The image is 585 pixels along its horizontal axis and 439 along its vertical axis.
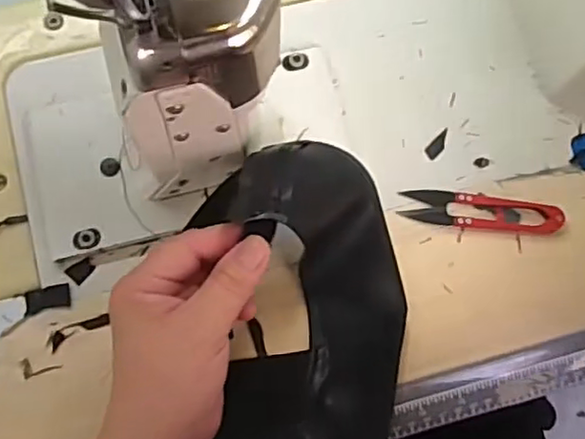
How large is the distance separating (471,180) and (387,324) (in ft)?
0.389

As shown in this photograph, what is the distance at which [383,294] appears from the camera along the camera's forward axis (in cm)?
37.6

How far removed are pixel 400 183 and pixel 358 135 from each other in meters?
0.043

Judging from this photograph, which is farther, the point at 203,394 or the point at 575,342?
the point at 575,342

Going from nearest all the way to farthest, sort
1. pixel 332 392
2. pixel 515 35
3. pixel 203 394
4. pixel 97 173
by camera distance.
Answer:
1. pixel 203 394
2. pixel 332 392
3. pixel 97 173
4. pixel 515 35

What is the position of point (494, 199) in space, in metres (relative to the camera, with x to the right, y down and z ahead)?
(0.133, -0.013, 0.415)

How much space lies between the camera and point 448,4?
0.443 meters

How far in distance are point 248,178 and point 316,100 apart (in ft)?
0.377

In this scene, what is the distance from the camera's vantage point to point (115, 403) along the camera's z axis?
28.5 centimetres

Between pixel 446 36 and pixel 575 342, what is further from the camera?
pixel 446 36

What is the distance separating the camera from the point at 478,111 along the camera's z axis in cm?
42.8

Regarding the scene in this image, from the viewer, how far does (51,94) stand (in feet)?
1.354

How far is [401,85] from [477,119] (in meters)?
0.056

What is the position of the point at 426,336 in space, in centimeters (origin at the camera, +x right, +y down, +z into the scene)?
(8.2, 7.2, 38.6)

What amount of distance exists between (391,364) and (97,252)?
0.190 metres

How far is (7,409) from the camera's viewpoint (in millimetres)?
368

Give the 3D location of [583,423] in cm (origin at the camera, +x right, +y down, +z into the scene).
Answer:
(49.8, 34.9, 107.8)

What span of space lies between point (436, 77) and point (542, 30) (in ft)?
0.246

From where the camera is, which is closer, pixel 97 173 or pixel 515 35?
pixel 97 173

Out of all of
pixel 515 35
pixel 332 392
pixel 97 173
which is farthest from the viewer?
pixel 515 35

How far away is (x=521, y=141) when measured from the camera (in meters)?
0.427

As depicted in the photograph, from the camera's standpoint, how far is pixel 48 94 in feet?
1.356

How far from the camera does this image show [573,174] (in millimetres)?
422
